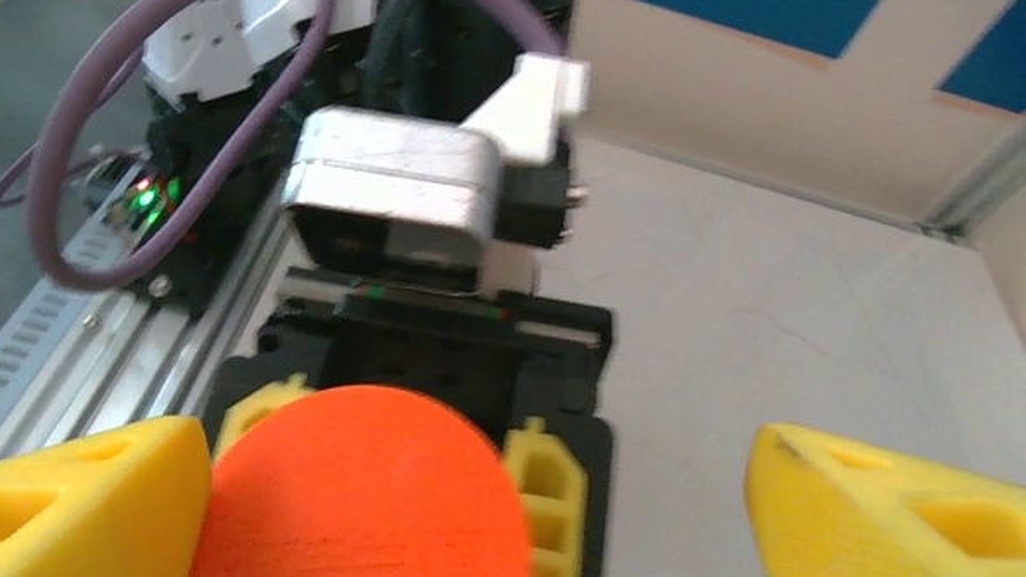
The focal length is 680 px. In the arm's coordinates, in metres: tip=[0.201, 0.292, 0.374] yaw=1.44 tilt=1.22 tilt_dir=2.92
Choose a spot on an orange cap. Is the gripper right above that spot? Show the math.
Orange cap: at (363, 508)
Going straight down, the gripper lands at: (470, 468)
Gap right in the picture ≈ -0.014 m
Gap up in the picture ≈ -0.006 m
Picture right, in the arm's axes = (cos(yaw), sin(yaw)) = (cos(1.44), sin(1.44)) = (0.130, 0.991)
Picture up, in the arm's axes = (-sin(yaw), cos(yaw)) = (-0.991, 0.130)
Move = gap right · picture right + gap up · picture up = -0.014 · (0.130, 0.991) + (-0.006) · (-0.991, 0.130) = (0.004, -0.015) m
Target = tip + move = (0.201, 0.292) + (0.004, -0.015) = (0.205, 0.277) m
Length of the move = √(0.004² + (-0.015)²) = 0.016 m
Lined up (within 0.02 m)? 0.016 < 0.02, so yes
